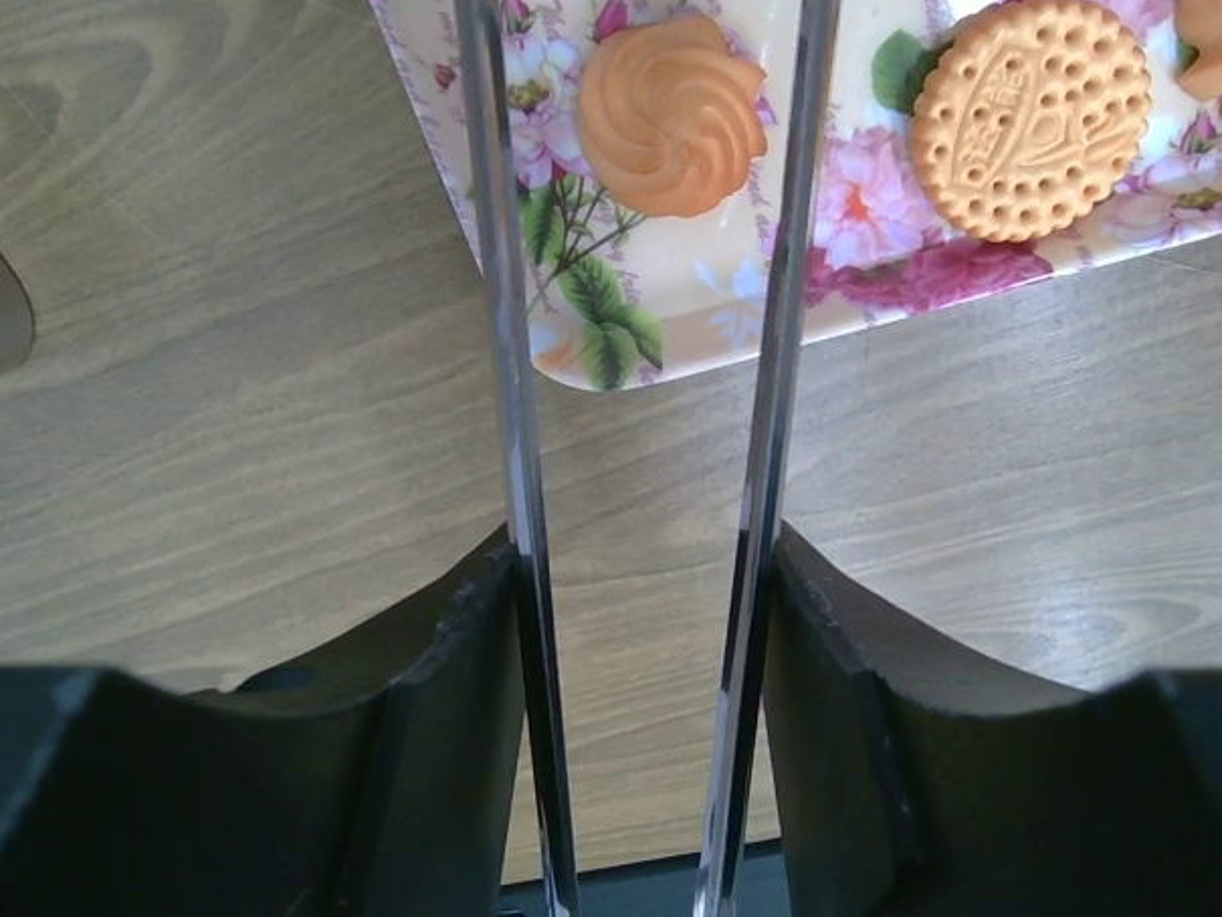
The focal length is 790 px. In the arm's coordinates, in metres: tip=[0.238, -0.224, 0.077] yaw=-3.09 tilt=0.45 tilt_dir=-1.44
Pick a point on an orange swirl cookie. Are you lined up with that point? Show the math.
Orange swirl cookie: pixel (673, 116)
Going straight down, the gripper lands at: (656, 395)
Error right in the image ~ 0.005 m
Error up in the image ~ 0.071 m
Image right, in the arm's axes = (cos(yaw), sin(yaw)) = (cos(-3.09), sin(-3.09)) = (-0.999, -0.052)
Image up, in the arm's axes = (-sin(yaw), cos(yaw)) = (0.052, -0.999)
Move = error right * image right + error up * image up = 0.005 * (-0.999, -0.052) + 0.071 * (0.052, -0.999) = (-0.001, -0.071) m
New position = tip + move = (0.238, -0.224) + (-0.001, -0.071) = (0.237, -0.295) m
Length of the move = sqrt((-0.001)**2 + (-0.071)**2) = 0.071 m
Lined up (within 0.02 m)? 0.071 >= 0.02, so no
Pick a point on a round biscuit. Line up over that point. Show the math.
Round biscuit: pixel (1031, 116)
Going straight down, the gripper lands at: (656, 395)
Error right in the image ~ 0.080 m
Error up in the image ~ 0.071 m
Image right, in the arm's axes = (cos(yaw), sin(yaw)) = (cos(-3.09), sin(-3.09)) = (-0.999, -0.052)
Image up, in the arm's axes = (-sin(yaw), cos(yaw)) = (0.052, -0.999)
Move = error right * image right + error up * image up = 0.080 * (-0.999, -0.052) + 0.071 * (0.052, -0.999) = (-0.076, -0.075) m
New position = tip + move = (0.238, -0.224) + (-0.076, -0.075) = (0.162, -0.299) m
Length of the move = sqrt((-0.076)**2 + (-0.075)**2) = 0.107 m
Already lined up (within 0.02 m)? 0.107 >= 0.02, so no
